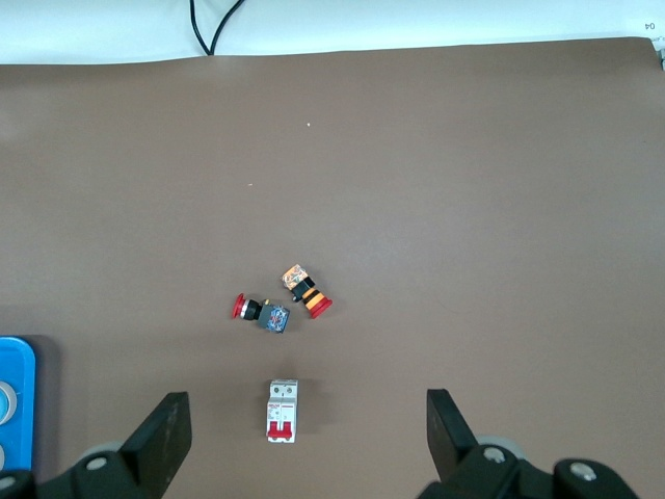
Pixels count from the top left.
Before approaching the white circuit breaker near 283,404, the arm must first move 5 cm to the left and 18 cm down.
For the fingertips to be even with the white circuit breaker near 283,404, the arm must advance 34 cm.
